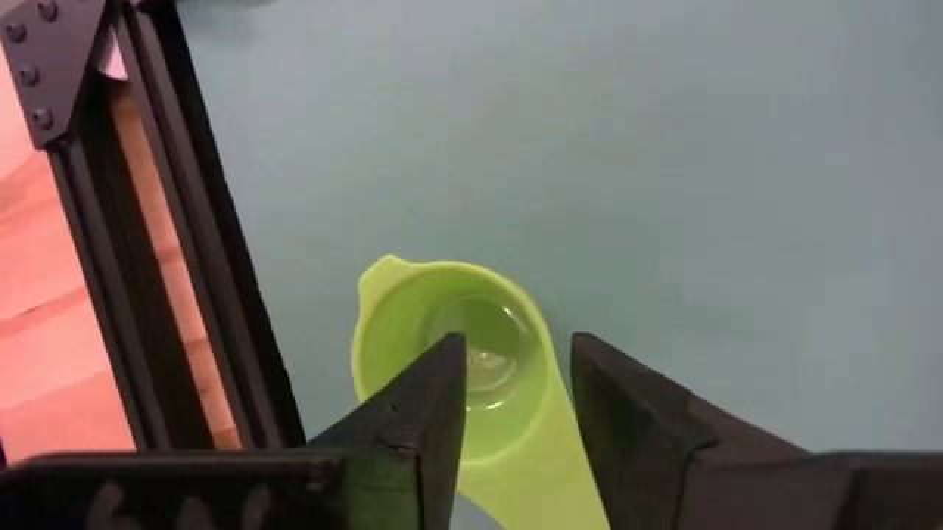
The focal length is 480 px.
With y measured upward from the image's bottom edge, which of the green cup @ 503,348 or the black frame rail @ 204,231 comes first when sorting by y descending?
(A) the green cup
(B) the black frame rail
(B) the black frame rail
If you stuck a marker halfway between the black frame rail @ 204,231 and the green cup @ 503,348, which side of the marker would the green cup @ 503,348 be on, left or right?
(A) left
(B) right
(B) right
